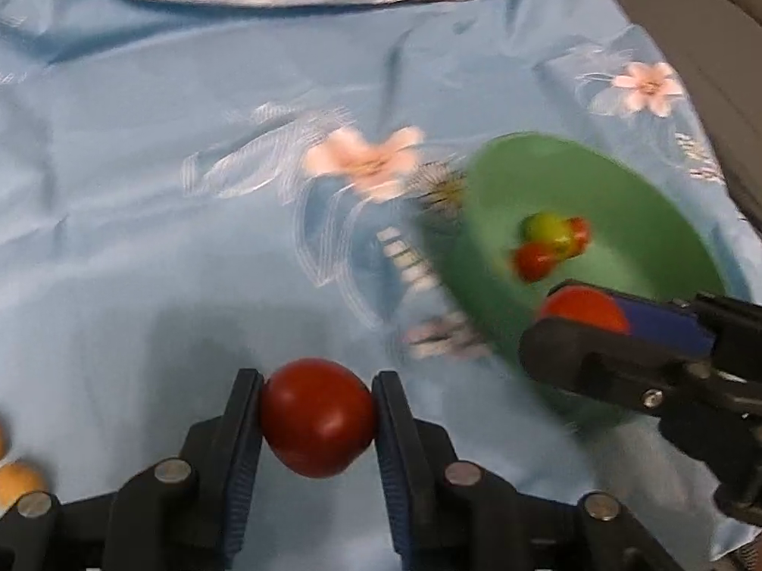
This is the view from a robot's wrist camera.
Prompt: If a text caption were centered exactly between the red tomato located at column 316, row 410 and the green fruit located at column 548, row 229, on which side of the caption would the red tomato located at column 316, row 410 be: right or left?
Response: Left.

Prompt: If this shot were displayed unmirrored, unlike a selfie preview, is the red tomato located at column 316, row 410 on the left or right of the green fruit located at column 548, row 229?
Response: Left.

